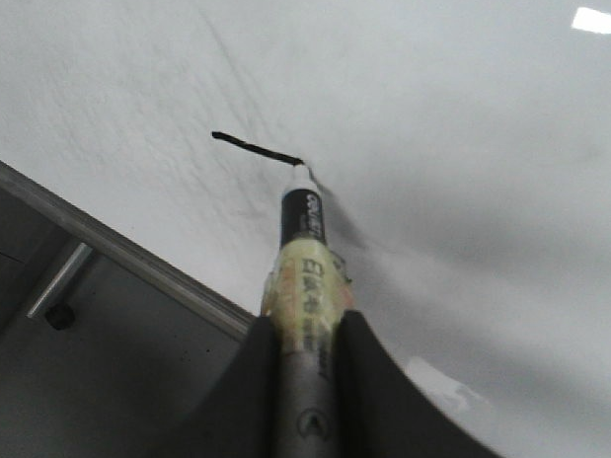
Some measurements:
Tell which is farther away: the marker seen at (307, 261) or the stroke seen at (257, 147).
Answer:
The stroke, by depth.
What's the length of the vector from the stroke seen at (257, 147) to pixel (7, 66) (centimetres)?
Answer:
Just about 16.6 cm.
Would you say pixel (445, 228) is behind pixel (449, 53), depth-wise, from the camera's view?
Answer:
Yep
